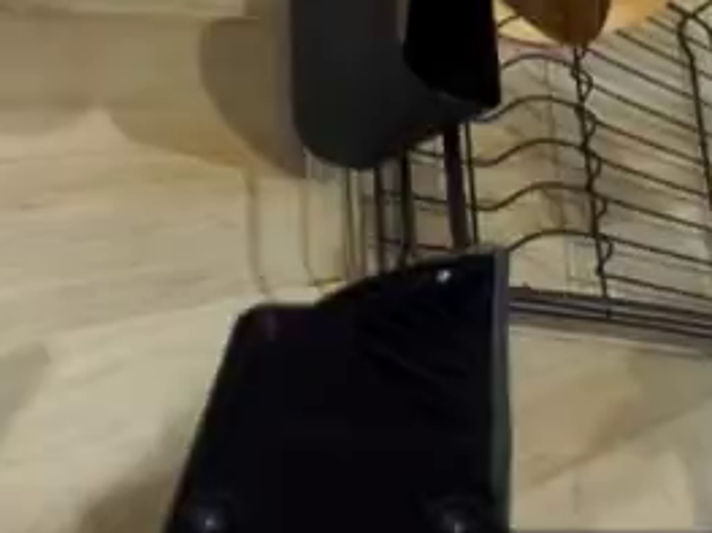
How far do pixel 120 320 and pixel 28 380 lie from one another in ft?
0.141

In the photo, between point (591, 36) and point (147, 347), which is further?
point (147, 347)

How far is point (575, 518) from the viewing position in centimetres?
56.5

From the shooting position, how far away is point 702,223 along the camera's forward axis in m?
0.720

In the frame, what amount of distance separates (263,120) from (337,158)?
5.5 centimetres

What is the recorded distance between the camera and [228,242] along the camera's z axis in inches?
18.41

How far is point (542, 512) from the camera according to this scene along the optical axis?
549 mm

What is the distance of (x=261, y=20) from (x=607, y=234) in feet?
0.899

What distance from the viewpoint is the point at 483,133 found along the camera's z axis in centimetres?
58.7

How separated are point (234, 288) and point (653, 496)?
31.3 centimetres

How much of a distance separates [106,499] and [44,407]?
0.043 metres

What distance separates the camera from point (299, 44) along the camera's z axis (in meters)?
0.462

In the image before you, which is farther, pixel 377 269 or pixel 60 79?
pixel 377 269

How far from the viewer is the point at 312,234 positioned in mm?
498

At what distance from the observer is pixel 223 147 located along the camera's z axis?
1.566 feet

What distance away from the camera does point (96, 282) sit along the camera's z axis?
425 millimetres

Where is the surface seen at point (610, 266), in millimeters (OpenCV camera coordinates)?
(167, 1, 634)

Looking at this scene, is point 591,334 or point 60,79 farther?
point 591,334

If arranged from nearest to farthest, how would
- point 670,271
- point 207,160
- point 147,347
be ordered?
point 147,347, point 207,160, point 670,271

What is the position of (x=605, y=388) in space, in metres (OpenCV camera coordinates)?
(0.155, 0.076, 0.605)

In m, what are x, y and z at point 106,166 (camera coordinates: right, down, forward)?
(-0.104, -0.044, 0.440)

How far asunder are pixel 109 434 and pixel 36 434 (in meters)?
0.028

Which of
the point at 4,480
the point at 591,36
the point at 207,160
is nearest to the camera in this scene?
the point at 591,36
